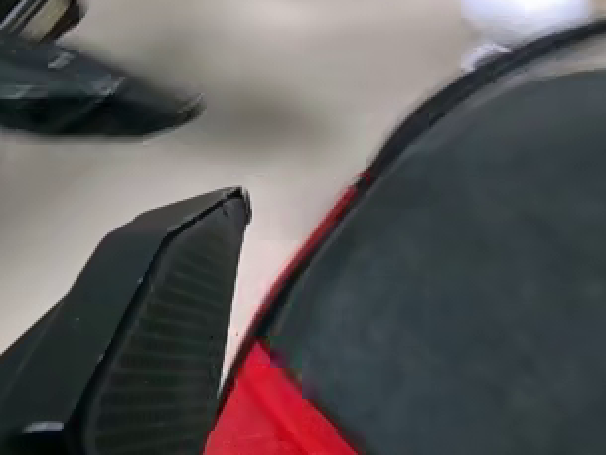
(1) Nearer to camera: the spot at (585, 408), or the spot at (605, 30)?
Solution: the spot at (585, 408)
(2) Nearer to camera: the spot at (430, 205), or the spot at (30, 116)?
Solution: the spot at (30, 116)
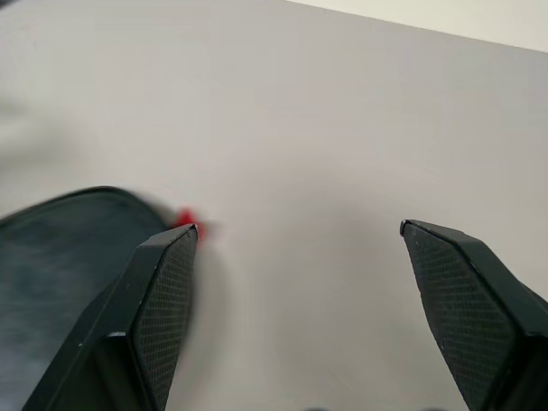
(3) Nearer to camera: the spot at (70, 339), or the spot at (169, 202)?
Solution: the spot at (70, 339)
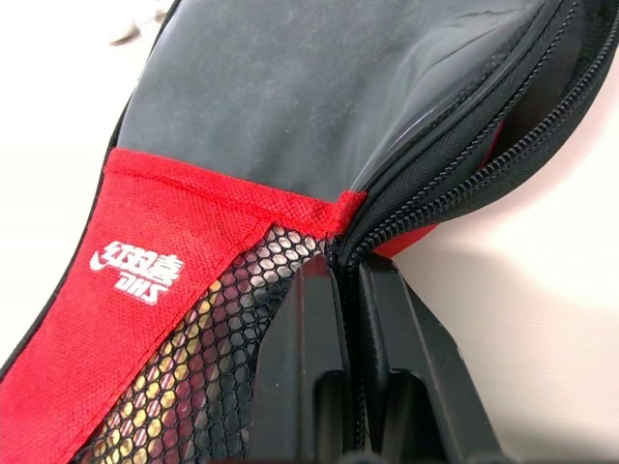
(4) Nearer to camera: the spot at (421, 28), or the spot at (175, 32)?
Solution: the spot at (421, 28)
